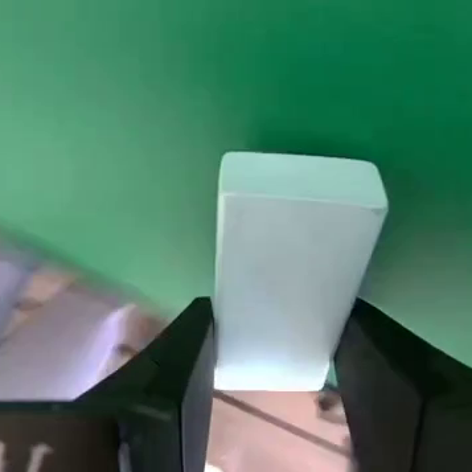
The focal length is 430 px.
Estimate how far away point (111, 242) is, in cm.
12.0
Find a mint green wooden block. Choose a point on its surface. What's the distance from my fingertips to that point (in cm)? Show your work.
Where the fingertips would meet: pixel (266, 313), depth ≈ 10.9 cm
Mint green wooden block: pixel (296, 266), depth ≈ 8.6 cm
Forward = object depth - fingertip depth = 8.6 - 10.9 = -2.3 cm
Right of the fingertips ≈ 0.4 cm
Down from the fingertips ≈ -1.3 cm
Straight-line distance = √(forward² + right² + down²) = √((-2.3)² + 0.4² + (-1.3)²) = 2.7 cm
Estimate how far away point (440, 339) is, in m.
0.108
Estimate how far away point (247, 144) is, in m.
0.088
